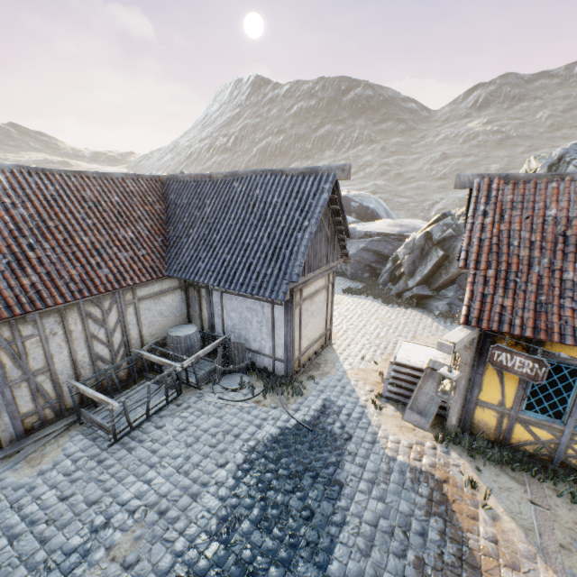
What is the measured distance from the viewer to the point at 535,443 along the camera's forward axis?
5.99m

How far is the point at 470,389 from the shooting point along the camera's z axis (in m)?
6.36

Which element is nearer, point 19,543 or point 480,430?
point 19,543

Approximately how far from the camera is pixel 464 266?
6117 millimetres

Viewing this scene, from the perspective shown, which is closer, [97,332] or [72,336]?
[72,336]

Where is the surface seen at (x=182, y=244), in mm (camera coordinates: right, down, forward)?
(-3411, -1408, 9289)

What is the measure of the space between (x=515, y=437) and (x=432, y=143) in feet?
287

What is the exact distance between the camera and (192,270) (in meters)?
8.53

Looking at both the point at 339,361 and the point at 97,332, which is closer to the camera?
the point at 97,332

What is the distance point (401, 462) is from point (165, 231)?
9.54 metres

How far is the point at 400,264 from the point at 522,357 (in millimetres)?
11674

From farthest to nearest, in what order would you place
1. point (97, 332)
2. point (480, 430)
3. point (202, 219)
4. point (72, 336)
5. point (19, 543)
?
point (202, 219)
point (97, 332)
point (72, 336)
point (480, 430)
point (19, 543)

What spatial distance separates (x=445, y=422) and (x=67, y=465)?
330 inches

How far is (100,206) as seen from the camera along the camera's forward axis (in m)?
8.90

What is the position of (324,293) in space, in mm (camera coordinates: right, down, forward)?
(1203, 167, 9742)

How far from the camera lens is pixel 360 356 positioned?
10086mm

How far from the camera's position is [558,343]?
5.38 meters

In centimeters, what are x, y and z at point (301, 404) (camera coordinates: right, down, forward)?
(35, 312, 777)

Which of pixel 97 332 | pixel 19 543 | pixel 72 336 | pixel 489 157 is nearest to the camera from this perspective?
pixel 19 543

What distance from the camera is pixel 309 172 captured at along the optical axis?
8211 millimetres

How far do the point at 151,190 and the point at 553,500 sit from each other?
1359 cm

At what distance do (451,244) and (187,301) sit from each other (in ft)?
41.2

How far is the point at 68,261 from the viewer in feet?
23.9
